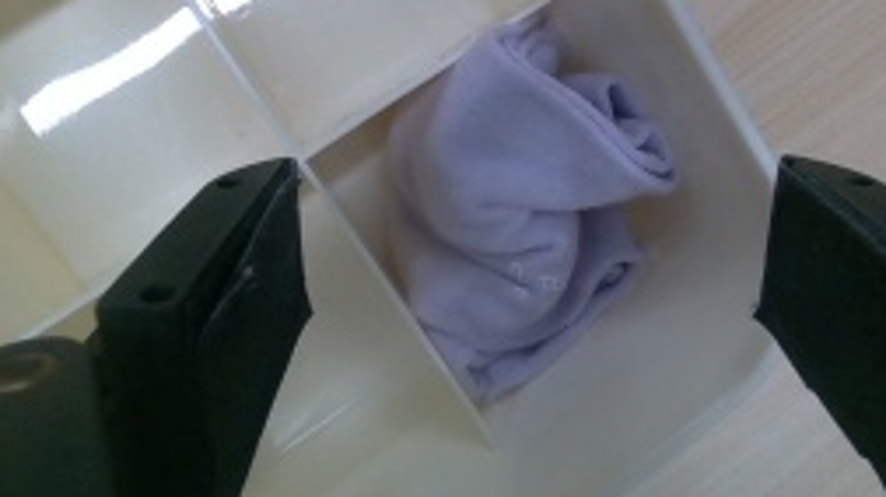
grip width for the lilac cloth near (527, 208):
2.3 inches
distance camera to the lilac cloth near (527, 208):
5.5 inches
